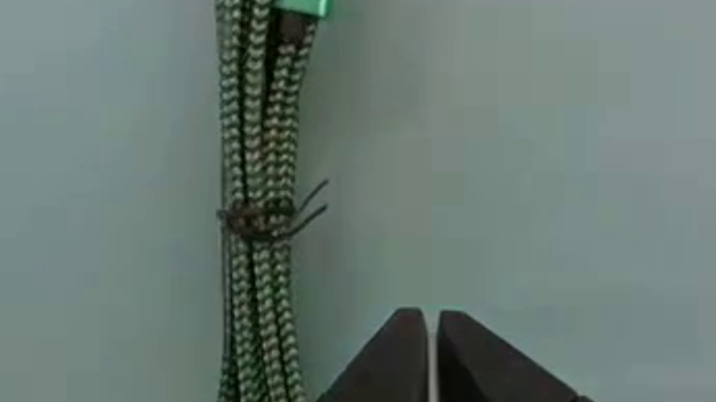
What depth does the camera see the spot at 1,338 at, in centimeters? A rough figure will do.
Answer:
15
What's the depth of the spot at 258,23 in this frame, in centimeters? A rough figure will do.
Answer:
12
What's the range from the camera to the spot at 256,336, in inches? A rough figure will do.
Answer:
5
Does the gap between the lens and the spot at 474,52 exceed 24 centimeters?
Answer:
No.
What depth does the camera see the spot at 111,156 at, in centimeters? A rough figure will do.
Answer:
15
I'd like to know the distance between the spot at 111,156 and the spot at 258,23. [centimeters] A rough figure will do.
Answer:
5
